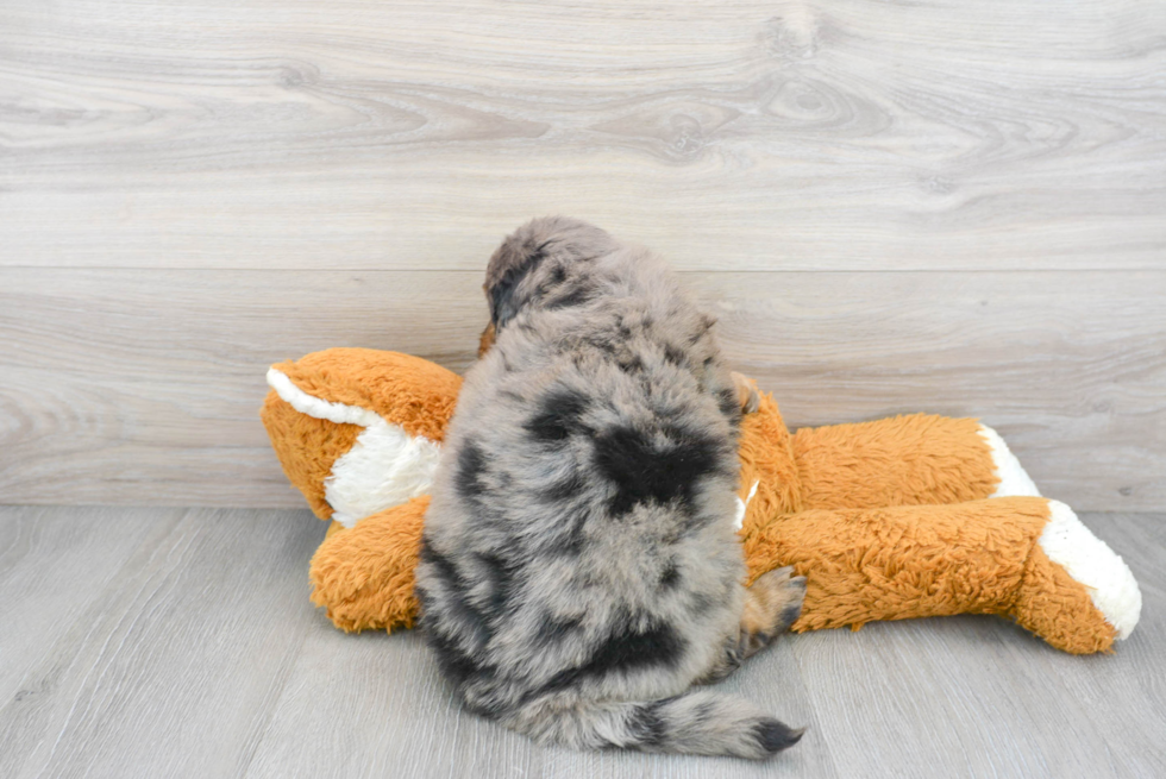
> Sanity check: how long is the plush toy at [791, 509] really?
My estimate is 17.7 inches.
